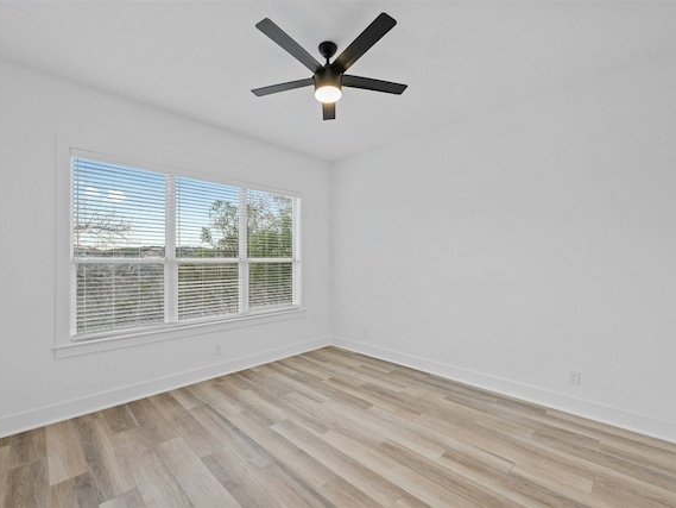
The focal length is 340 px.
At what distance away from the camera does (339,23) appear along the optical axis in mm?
2146

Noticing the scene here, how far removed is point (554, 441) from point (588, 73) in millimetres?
2851

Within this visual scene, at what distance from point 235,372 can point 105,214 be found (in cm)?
211

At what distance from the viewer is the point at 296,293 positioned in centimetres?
470

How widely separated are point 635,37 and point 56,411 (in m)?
5.07

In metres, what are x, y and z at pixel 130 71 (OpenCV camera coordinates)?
(-1.65, -1.44, 2.61)

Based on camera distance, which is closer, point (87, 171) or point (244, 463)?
point (244, 463)

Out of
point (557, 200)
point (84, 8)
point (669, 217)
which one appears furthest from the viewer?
point (557, 200)

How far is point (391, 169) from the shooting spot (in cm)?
435

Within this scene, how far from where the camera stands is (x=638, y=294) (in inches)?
105

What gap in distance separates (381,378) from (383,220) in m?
1.95

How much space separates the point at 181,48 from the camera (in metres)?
2.35

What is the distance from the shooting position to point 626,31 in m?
2.30

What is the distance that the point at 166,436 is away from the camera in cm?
245

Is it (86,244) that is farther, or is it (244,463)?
(86,244)

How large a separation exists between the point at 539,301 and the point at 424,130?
86.0 inches

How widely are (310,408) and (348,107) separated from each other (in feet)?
9.29

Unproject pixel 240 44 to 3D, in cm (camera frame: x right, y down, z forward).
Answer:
(-69, -146, 233)

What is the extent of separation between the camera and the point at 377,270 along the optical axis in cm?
451

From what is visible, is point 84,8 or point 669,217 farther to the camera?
point 669,217

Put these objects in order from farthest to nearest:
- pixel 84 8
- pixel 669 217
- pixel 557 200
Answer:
pixel 557 200, pixel 669 217, pixel 84 8

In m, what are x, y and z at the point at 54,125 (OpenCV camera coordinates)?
(-2.31, -1.04, 2.65)

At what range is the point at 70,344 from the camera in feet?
8.87
